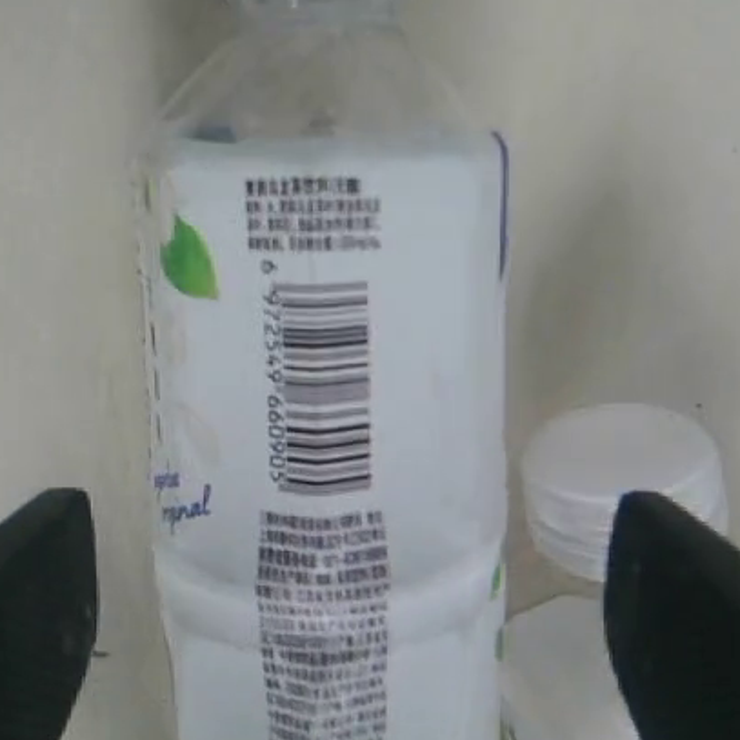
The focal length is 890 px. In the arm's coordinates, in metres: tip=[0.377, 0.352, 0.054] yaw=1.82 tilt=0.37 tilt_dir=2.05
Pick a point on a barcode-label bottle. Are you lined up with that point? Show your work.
Barcode-label bottle: pixel (319, 453)
Spot straight below the gripper: (328, 512)
Error right in the image: about -0.001 m
Error up in the image: about 0.008 m
Image right, in the arm's axes = (cos(yaw), sin(yaw)) = (cos(1.82), sin(1.82)) = (-0.247, 0.969)
Image up, in the arm's axes = (-sin(yaw), cos(yaw)) = (-0.969, -0.247)
Move = error right * image right + error up * image up = -0.001 * (-0.247, 0.969) + 0.008 * (-0.969, -0.247) = (-0.008, -0.003) m
New position = tip + move = (0.377, 0.352) + (-0.008, -0.003) = (0.369, 0.349) m
Distance to move = sqrt((-0.008)^2 + (-0.003)^2) = 0.009 m
Lined up (within 0.02 m)? 0.009 < 0.02, so yes
